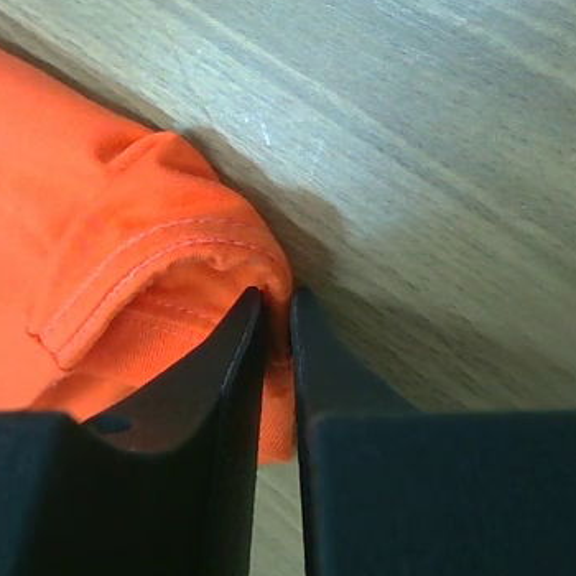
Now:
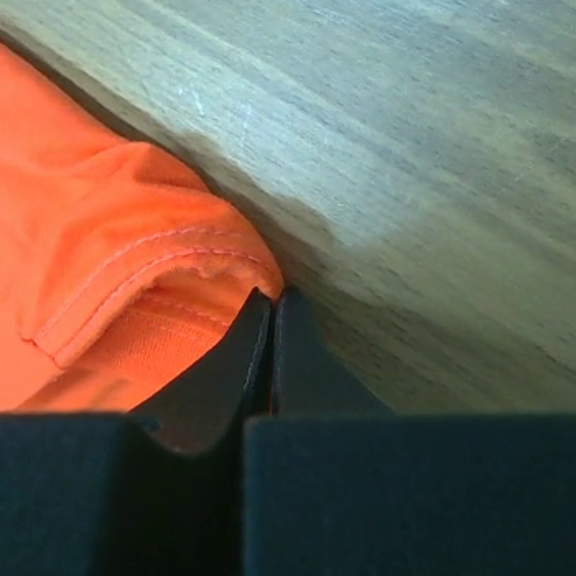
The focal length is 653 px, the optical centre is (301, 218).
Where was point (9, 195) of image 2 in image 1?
[57, 215]
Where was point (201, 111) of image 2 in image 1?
[267, 141]
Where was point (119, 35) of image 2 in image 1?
[182, 57]
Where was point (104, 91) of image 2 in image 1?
[162, 113]
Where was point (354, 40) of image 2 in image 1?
[441, 82]
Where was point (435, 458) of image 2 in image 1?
on the gripper
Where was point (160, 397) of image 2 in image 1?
on the gripper
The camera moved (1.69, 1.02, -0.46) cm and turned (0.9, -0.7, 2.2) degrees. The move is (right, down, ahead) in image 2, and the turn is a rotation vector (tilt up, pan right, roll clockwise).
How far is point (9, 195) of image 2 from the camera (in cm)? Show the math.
Same point in image 1: (57, 215)
Lens distortion: small
Corrected for the turn = (57, 215) rotated by (-0.9, 0.7, -2.2) degrees = (66, 234)
Disparity in x = 66 - 9 = 57 px
Pixels from centre = 66 - 301 = -235 px
Depth = (focal length × move right - pixels from centre × move ahead) / disparity = (653 × 1.69 - (-235) × (-0.46)) / 57 = (1103.57 - 108.1) / 57 = 995.47 / 57 = 17.5 cm
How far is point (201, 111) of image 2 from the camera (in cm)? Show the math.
Same point in image 1: (267, 141)
Lens distortion: small
Corrected for the turn = (267, 141) rotated by (-0.9, 0.7, -2.2) degrees = (272, 153)
Disparity in x = 272 - 201 = 71 px
Pixels from centre = 272 - 301 = -29 px
Depth = (focal length × move right - pixels from centre × move ahead) / disparity = (653 × 1.69 - (-29) × (-0.46)) / 71 = (1103.57 - 13.34) / 71 = 1090.23 / 71 = 15.4 cm
